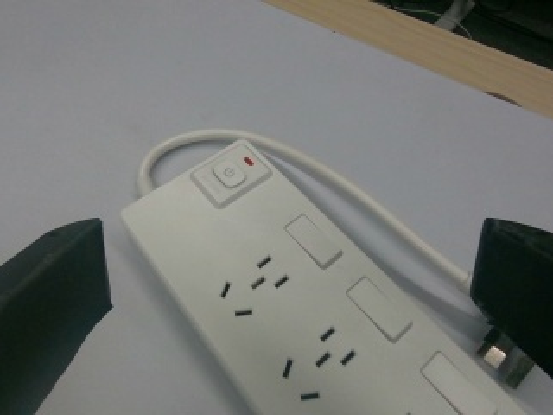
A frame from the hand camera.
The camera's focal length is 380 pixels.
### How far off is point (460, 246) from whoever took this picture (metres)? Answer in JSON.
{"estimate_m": 0.224}

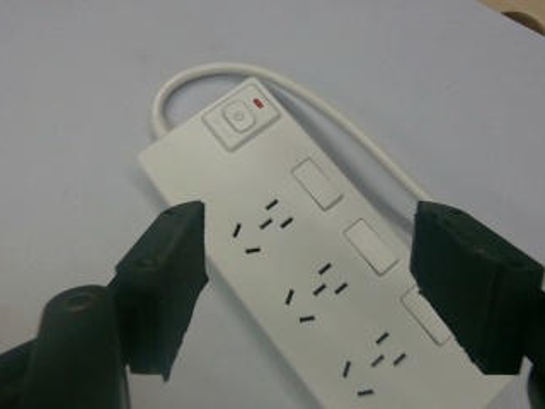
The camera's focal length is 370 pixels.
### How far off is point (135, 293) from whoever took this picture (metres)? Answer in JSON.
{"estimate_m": 0.068}

